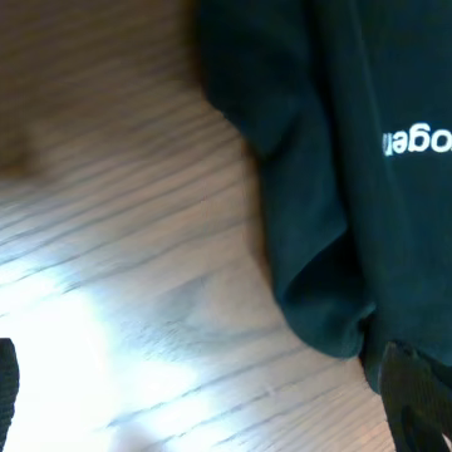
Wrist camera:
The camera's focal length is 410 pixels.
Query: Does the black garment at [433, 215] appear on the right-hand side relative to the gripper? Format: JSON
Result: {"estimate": true}
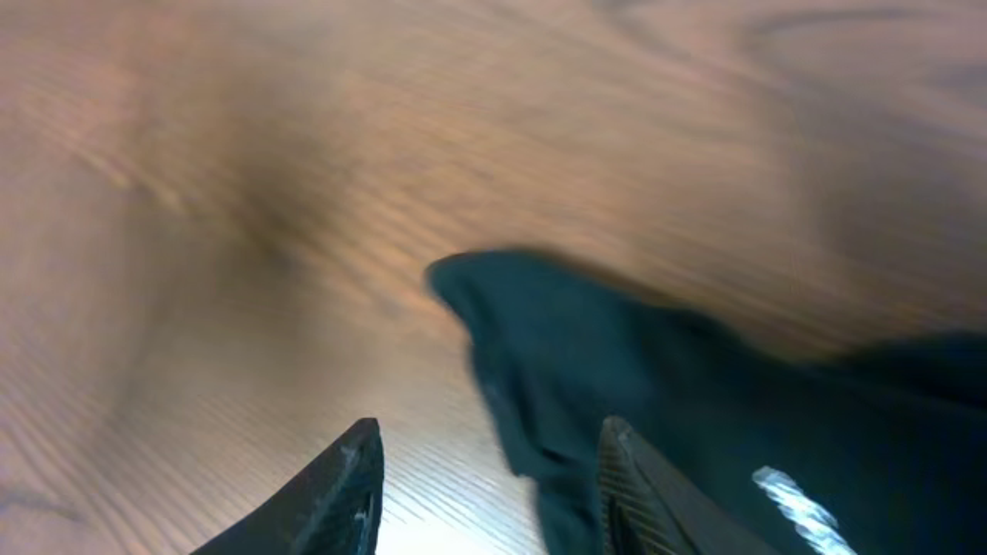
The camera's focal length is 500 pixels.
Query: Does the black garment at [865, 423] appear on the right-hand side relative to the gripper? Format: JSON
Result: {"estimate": true}
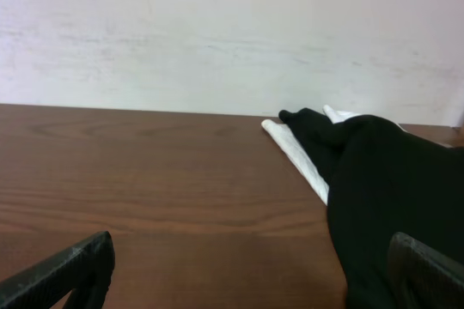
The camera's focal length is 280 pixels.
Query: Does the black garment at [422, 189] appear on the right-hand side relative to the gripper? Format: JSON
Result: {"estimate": true}
